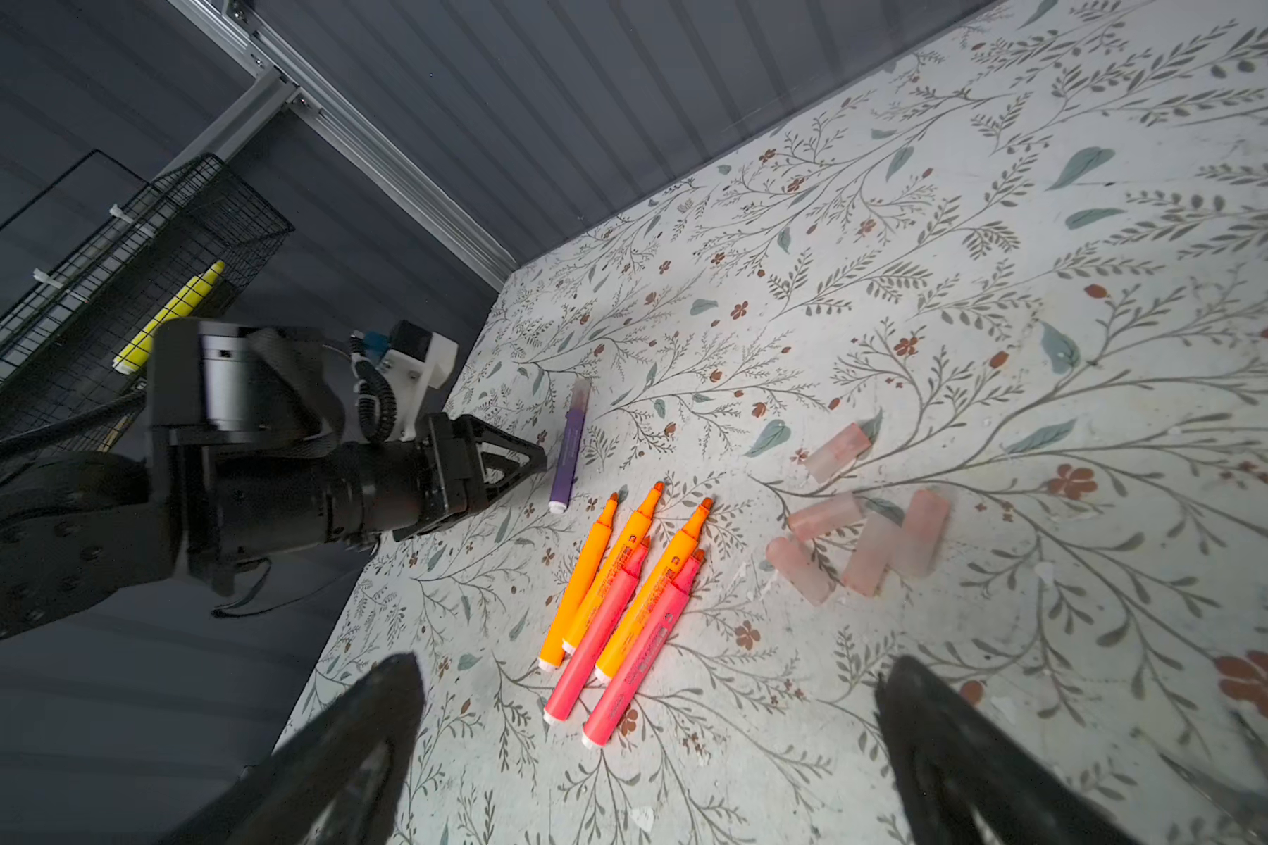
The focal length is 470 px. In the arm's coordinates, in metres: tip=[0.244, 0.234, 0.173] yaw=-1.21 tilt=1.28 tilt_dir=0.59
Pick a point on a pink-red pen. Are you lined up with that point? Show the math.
Pink-red pen: pixel (608, 711)
Spot straight below the gripper: (900, 784)
Error right in the picture ≈ -0.145 m
Error up in the picture ≈ 0.040 m
Picture right, in the arm's axes = (cos(yaw), sin(yaw)) = (cos(-1.21), sin(-1.21)) = (0.353, -0.936)
Picture up, in the arm's axes = (-sin(yaw), cos(yaw)) = (0.936, 0.353)
Move = error right * picture right + error up * picture up = -0.145 * (0.353, -0.936) + 0.040 * (0.936, 0.353) = (-0.014, 0.150) m
Target = tip + move = (0.244, 0.234) + (-0.014, 0.150) = (0.230, 0.384) m
Length of the move = sqrt((-0.014)^2 + 0.150^2) = 0.151 m
Lined up (within 0.02 m)? 0.151 >= 0.02, so no
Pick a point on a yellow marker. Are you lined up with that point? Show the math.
Yellow marker: pixel (594, 550)
Spot straight below the gripper: (900, 784)
Error right in the picture ≈ -0.166 m
Error up in the picture ≈ 0.140 m
Picture right, in the arm's axes = (cos(yaw), sin(yaw)) = (cos(-1.21), sin(-1.21)) = (0.353, -0.936)
Picture up, in the arm's axes = (-sin(yaw), cos(yaw)) = (0.936, 0.353)
Move = error right * picture right + error up * picture up = -0.166 * (0.353, -0.936) + 0.140 * (0.936, 0.353) = (0.072, 0.205) m
Target = tip + move = (0.244, 0.234) + (0.072, 0.205) = (0.316, 0.439) m
Length of the move = sqrt(0.072^2 + 0.205^2) = 0.217 m
Lined up (within 0.02 m)? 0.217 >= 0.02, so no
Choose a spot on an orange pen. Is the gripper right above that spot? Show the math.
Orange pen: pixel (683, 543)
Spot straight below the gripper: (900, 784)
Error right in the picture ≈ -0.087 m
Error up in the picture ≈ 0.120 m
Picture right, in the arm's axes = (cos(yaw), sin(yaw)) = (cos(-1.21), sin(-1.21)) = (0.353, -0.936)
Picture up, in the arm's axes = (-sin(yaw), cos(yaw)) = (0.936, 0.353)
Move = error right * picture right + error up * picture up = -0.087 * (0.353, -0.936) + 0.120 * (0.936, 0.353) = (0.082, 0.124) m
Target = tip + move = (0.244, 0.234) + (0.082, 0.124) = (0.326, 0.358) m
Length of the move = sqrt(0.082^2 + 0.124^2) = 0.149 m
Lined up (within 0.02 m)? 0.149 >= 0.02, so no
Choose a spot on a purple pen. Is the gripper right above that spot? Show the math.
Purple pen: pixel (561, 491)
Spot straight below the gripper: (900, 784)
Error right in the picture ≈ -0.212 m
Error up in the picture ≈ 0.206 m
Picture right, in the arm's axes = (cos(yaw), sin(yaw)) = (cos(-1.21), sin(-1.21)) = (0.353, -0.936)
Picture up, in the arm's axes = (-sin(yaw), cos(yaw)) = (0.936, 0.353)
Move = error right * picture right + error up * picture up = -0.212 * (0.353, -0.936) + 0.206 * (0.936, 0.353) = (0.118, 0.271) m
Target = tip + move = (0.244, 0.234) + (0.118, 0.271) = (0.362, 0.505) m
Length of the move = sqrt(0.118^2 + 0.271^2) = 0.296 m
Lined up (within 0.02 m)? 0.296 >= 0.02, so no
